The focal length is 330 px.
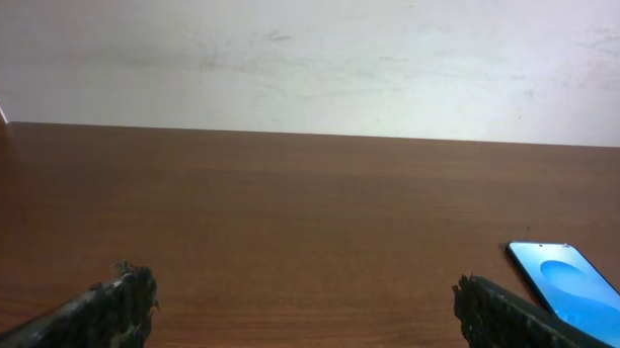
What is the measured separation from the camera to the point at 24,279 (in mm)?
307

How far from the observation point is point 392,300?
301 millimetres

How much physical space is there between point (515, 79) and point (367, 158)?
304 mm

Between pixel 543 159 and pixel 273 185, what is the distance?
482 millimetres

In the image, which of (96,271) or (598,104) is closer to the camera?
(96,271)

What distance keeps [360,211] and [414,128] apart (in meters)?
0.280

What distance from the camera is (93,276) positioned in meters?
0.313

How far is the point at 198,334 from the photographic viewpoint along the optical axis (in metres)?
0.265

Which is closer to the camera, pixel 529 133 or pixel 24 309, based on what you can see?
pixel 24 309

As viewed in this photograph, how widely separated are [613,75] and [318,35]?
52.3cm

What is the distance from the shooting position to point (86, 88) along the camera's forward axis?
601 mm

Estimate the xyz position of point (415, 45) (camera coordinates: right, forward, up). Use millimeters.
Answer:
(179, 552, 218)

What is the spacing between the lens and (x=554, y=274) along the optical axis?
0.324m

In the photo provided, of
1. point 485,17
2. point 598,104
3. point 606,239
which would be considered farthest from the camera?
point 598,104

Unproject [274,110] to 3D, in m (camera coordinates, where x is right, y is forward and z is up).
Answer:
(-0.067, 0.615, 0.118)

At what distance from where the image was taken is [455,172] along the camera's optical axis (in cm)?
52.1

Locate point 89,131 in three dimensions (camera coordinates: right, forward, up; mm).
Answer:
(-409, 609, 80)

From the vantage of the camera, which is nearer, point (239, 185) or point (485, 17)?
point (239, 185)

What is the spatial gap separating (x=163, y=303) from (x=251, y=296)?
0.252 ft

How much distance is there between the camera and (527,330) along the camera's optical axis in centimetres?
6.9

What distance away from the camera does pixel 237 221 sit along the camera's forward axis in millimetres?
396

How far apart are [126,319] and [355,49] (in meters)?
0.551

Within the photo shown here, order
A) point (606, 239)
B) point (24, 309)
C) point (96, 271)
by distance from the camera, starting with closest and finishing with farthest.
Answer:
point (24, 309)
point (96, 271)
point (606, 239)
